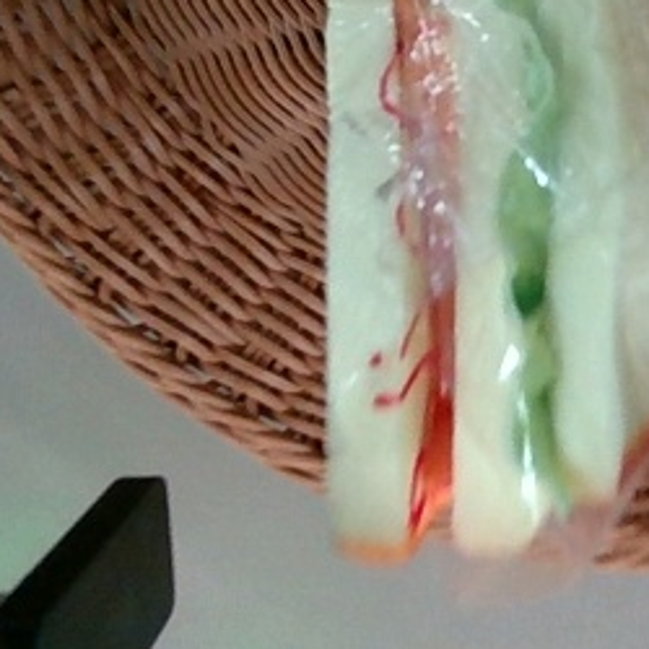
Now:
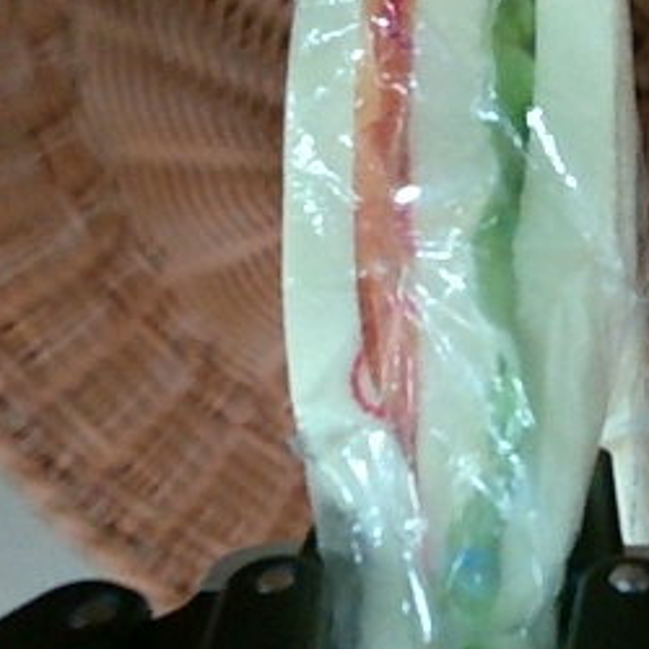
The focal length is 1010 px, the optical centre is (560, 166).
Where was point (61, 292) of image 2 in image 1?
[150, 190]
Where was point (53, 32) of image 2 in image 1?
out of view
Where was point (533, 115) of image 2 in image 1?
out of view
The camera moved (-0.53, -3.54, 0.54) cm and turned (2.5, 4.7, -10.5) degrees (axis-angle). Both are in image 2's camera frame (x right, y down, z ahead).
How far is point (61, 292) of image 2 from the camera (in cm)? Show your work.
In image 1: (150, 190)
Lens distortion: small
Corrected for the turn = (150, 190) rotated by (-2.5, -4.7, 10.5) degrees = (49, 150)
Disparity in y = 150 − 292 = -142 px
Pixels from centre = 150 − 166 = -16 px
Depth = (focal length × move down − pixels from centre × move ahead) ÷ disparity = (1010 × (-3.54) − (-16) × 0.54) ÷ (-142) = (-3575.4 − (-8.64)) ÷ (-142) = -3566.76 ÷ (-142) = 25.1 cm
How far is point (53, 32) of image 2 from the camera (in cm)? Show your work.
In image 1: out of view, so can't triangulate
Estimated depth ≈ 23.8 cm
